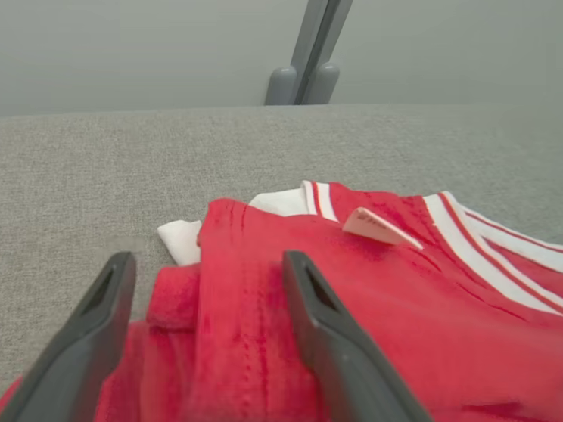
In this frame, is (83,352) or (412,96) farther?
(412,96)

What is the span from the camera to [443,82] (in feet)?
2.210

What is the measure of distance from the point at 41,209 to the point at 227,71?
39.1 cm

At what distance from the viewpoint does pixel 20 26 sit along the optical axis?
375 millimetres

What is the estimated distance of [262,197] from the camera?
8.15 inches

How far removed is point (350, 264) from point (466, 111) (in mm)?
267

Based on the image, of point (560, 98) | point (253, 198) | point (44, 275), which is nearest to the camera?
point (44, 275)

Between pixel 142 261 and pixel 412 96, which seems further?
pixel 412 96

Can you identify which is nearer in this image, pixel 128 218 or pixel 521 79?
pixel 128 218

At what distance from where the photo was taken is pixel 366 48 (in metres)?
0.576

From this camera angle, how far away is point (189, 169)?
22.9 centimetres

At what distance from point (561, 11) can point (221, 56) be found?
20.47 inches

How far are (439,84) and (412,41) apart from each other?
118 mm

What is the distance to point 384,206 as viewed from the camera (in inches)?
8.83

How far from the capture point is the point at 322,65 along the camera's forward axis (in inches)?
22.48

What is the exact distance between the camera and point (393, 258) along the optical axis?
6.66 inches

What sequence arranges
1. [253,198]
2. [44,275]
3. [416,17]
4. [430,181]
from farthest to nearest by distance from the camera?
[416,17] > [430,181] > [253,198] > [44,275]

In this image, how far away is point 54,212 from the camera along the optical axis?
0.608 feet

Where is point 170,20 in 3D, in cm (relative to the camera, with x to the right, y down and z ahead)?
(-13.2, -23.0, 43.5)

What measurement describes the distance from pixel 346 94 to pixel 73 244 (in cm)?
54.3

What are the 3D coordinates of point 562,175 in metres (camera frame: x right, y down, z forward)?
(0.212, -0.027, 0.319)

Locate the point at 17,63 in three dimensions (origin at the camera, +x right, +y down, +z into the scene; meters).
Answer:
(-0.318, -0.180, 0.404)
